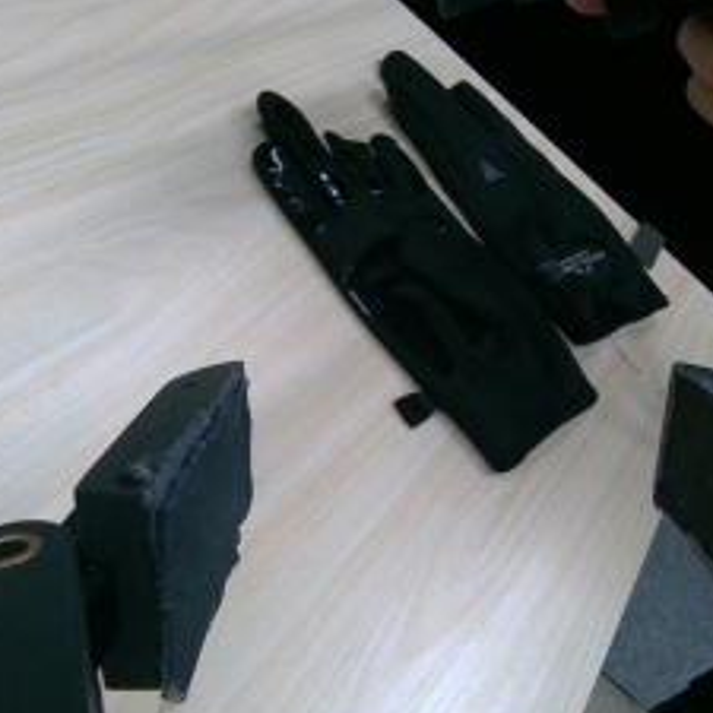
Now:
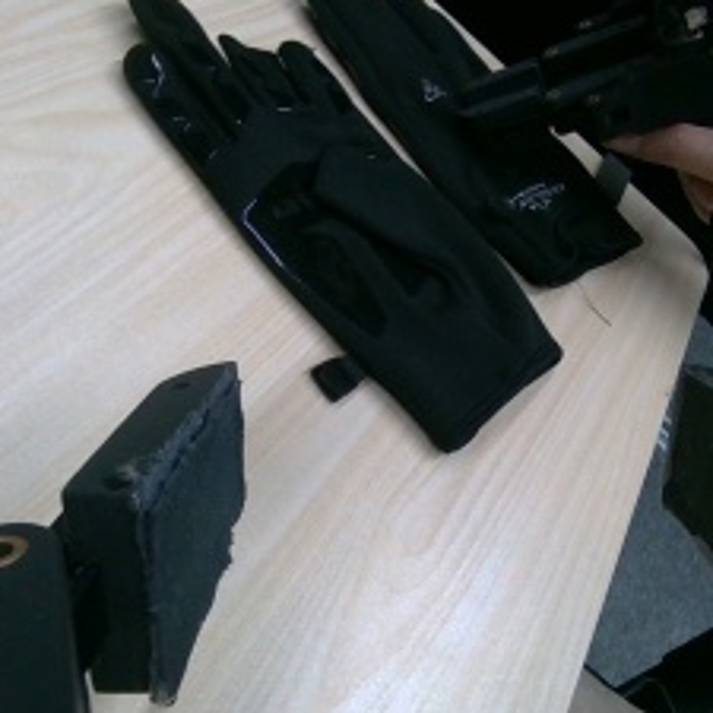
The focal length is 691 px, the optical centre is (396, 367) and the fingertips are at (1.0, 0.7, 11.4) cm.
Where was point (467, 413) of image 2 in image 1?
[517, 441]
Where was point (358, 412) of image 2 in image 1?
[431, 436]
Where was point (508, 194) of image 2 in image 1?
[556, 260]
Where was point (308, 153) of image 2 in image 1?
[394, 227]
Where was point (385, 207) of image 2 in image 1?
[453, 271]
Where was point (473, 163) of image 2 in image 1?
[527, 233]
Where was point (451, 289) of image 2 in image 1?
[505, 339]
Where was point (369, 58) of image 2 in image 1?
[442, 144]
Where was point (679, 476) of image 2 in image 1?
[672, 474]
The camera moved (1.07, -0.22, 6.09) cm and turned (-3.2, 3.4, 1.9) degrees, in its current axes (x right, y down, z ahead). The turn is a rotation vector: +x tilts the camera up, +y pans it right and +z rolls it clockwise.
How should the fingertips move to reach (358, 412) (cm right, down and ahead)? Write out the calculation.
Match in image 1: (431, 436)
Lens distortion: small
With the camera's turn undone = (431, 436) rotated by (3.2, -3.4, -1.9) degrees = (392, 397)
Shift in x = 392 − 358 = 34 px
Pixels from centre = 392 − 396 = -4 px
Depth = (focal length × move right − pixels from centre × move ahead) ÷ shift = (691 × 1.07 − (-4) × 6.09) ÷ 34 = (739.37 − (-24.36)) ÷ 34 = 763.73 ÷ 34 = 22.5 cm
Right of the camera = (x − centre x) × depth ÷ focal length = (358 − 396) × 22.5 ÷ 691 = -1.2 cm
Down from the camera = (y − centre y) × depth ÷ focal length = (412 − 367) × 22.5 ÷ 691 = 1.5 cm
Offset = (right, down, depth) − fingertips = (-1.2, 1.5, 22.5) − (1.0, 0.7, 11.4) = (-2.2, 0.8, 11.1) cm
Between the fingers? no
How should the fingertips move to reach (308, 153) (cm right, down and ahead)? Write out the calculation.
Match in image 1: (394, 227)
Lens distortion: small
With the camera's turn undone = (394, 227) rotated by (3.2, -3.4, -1.9) degrees = (347, 187)
Shift in x = 347 − 308 = 39 px
Pixels from centre = 347 − 396 = -49 px
Depth = (focal length × move right − pixels from centre × move ahead) ÷ shift = (691 × 1.07 − (-49) × 6.09) ÷ 39 = (739.37 − (-298.41)) ÷ 39 = 1037.78 ÷ 39 = 26.6 cm
Right of the camera = (x − centre x) × depth ÷ focal length = (308 − 396) × 26.6 ÷ 691 = -3.4 cm
Down from the camera = (y − centre y) × depth ÷ focal length = (153 − 367) × 26.6 ÷ 691 = -8.2 cm
Offset = (right, down, depth) − fingertips = (-3.4, -8.2, 26.6) − (1.0, 0.7, 11.4) = (-4.4, -8.9, 15.2) cm
Between the fingers? no
